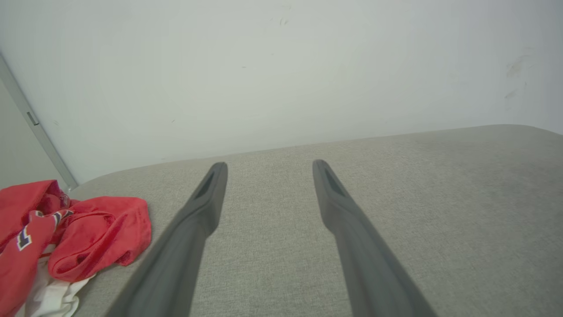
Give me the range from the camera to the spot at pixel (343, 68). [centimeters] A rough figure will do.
56 centimeters

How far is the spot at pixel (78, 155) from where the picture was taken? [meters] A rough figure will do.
0.59 meters

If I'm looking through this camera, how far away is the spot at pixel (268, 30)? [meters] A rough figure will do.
0.51 meters

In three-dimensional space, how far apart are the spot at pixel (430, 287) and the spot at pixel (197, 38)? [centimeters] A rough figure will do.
59 centimeters

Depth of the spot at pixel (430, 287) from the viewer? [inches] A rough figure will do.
7 inches

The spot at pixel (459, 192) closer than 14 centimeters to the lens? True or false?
false

